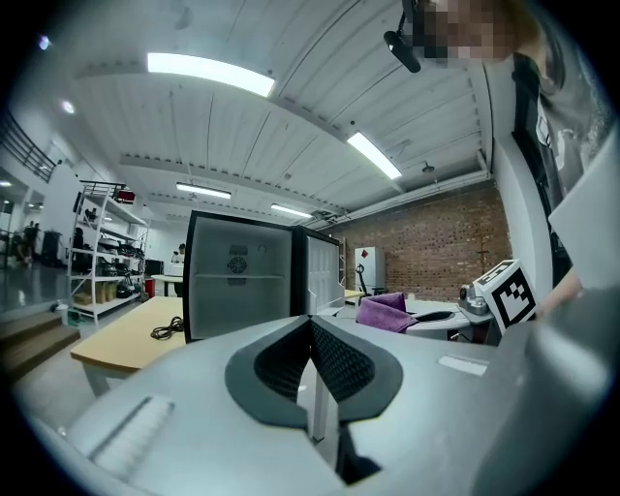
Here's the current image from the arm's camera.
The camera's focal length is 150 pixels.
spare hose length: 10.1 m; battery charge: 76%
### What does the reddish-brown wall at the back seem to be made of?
It seems to be made of brick.

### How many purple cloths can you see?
I can see one purple cloth.

### depth of the point at (239, 287)
Use metres. Tell me briefly.
0.64 m.

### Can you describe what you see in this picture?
I see a workshop-like room with a small open fridge near a wooden table, a purple cloth, shelves on the left, a brick wall at the back, and a person at the right edge.

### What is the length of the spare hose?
10.1 m

